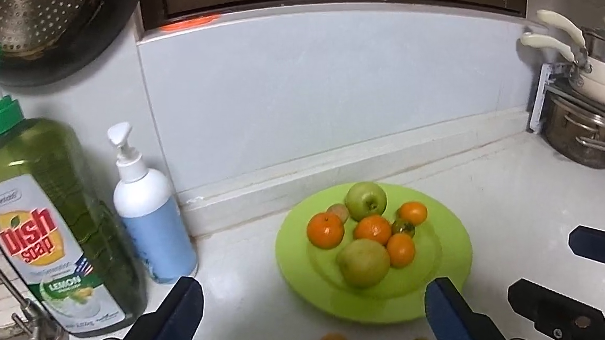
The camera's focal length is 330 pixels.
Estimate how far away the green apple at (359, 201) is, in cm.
41.9
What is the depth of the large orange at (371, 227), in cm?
36.8
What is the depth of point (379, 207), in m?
0.393
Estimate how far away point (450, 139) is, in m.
0.529
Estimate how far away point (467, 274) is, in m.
0.310
